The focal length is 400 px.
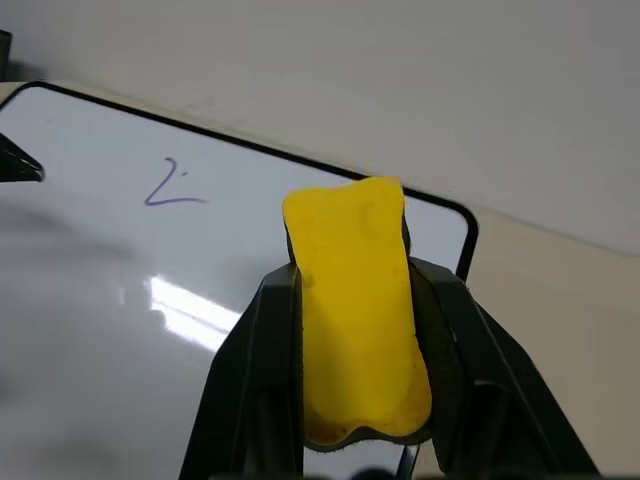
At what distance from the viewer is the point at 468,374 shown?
2.48 inches

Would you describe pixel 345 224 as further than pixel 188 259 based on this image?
No

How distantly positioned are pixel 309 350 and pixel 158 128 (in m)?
0.189

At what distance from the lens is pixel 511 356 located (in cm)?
6.6

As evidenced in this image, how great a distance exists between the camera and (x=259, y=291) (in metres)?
0.084

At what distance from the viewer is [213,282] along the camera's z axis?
18.0 cm

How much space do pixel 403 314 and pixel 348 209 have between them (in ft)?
0.108

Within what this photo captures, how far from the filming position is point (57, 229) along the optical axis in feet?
0.641

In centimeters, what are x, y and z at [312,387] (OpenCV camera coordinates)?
(0.0, 3.1, 8.2)

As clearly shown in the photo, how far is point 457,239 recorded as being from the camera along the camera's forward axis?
0.187m

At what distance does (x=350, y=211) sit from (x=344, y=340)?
0.117 feet

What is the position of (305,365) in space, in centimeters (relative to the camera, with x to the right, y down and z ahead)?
(-0.2, 2.7, 8.4)

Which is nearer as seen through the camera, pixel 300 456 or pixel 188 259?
pixel 300 456

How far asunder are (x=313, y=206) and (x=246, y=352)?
0.050 meters

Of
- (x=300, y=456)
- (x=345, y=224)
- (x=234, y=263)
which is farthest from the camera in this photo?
(x=234, y=263)

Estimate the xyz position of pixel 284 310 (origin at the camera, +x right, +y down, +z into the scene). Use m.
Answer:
(-0.006, 0.014, 0.077)

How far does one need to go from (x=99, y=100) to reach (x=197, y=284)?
14.6 cm

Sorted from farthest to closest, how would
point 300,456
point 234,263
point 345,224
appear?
1. point 234,263
2. point 345,224
3. point 300,456

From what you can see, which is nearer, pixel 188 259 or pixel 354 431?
pixel 354 431

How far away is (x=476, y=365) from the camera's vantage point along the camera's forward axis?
64 millimetres

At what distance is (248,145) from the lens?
8.59 inches

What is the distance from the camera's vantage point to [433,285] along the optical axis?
82 mm

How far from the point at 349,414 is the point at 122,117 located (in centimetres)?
22.3
